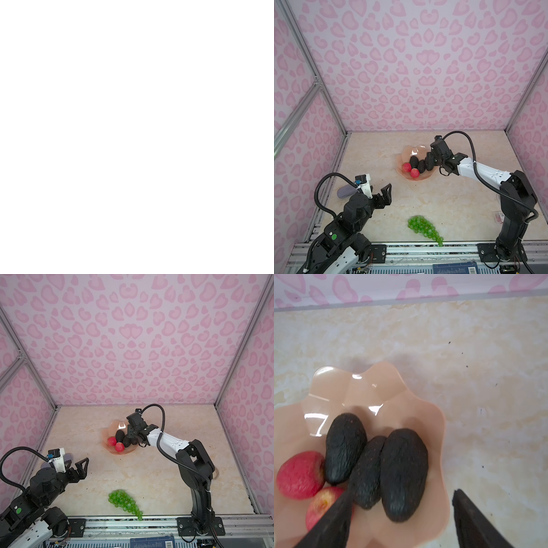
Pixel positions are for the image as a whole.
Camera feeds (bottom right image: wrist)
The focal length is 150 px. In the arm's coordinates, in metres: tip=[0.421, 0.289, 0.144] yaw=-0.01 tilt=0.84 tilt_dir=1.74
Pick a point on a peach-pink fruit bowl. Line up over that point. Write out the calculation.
Peach-pink fruit bowl: at (430, 416)
Spot straight below the gripper: (412, 487)
Offset right in the picture ≈ 0.023 m
Offset up in the picture ≈ 0.072 m
Picture right, in the arm's axes = (cos(yaw), sin(yaw)) = (cos(-0.01), sin(-0.01)) = (1.000, -0.010)
Picture up, in the arm's axes = (-sin(yaw), cos(yaw)) = (0.010, 1.000)
Move = offset right × picture right + offset up × picture up = 0.023 × (1.000, -0.010) + 0.072 × (0.010, 1.000) = (0.024, 0.072) m
Target = tip + move = (0.421, 0.289) + (0.024, 0.072) = (0.445, 0.361) m
Length of the move = √(0.024² + 0.072²) = 0.076 m
Lined up already (within 0.02 m)? 0.076 ≥ 0.02, so no
